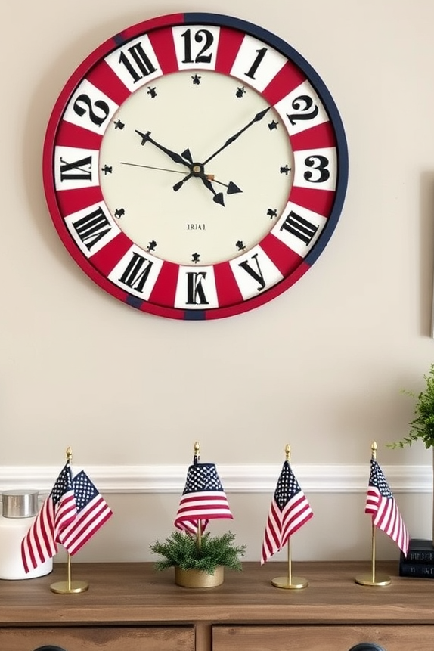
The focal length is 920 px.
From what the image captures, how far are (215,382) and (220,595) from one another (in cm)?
62

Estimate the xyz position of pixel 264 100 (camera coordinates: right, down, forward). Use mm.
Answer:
(126, -600, 2519)

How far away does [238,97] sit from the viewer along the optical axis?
8.26ft

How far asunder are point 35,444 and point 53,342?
0.94 ft

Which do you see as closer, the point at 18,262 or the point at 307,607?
the point at 307,607

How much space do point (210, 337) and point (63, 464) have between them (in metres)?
0.54

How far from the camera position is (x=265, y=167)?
2521 mm

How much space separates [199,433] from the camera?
2527mm

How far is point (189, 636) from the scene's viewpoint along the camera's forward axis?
2065 millimetres

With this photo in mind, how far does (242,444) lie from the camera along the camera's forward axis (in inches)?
99.7

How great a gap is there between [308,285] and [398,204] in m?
0.33

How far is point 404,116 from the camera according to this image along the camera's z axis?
8.42 feet

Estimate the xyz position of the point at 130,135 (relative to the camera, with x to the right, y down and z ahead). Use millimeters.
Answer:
(-233, -508, 2505)

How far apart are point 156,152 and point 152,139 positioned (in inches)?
1.4

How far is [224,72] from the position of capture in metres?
2.51

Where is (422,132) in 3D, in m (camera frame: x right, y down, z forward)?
(0.56, -0.52, 2.57)

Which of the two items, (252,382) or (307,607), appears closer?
(307,607)

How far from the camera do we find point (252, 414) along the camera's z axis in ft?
8.32

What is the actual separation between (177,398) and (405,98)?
103 centimetres

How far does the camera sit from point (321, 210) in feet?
8.25

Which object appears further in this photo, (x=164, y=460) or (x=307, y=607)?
(x=164, y=460)
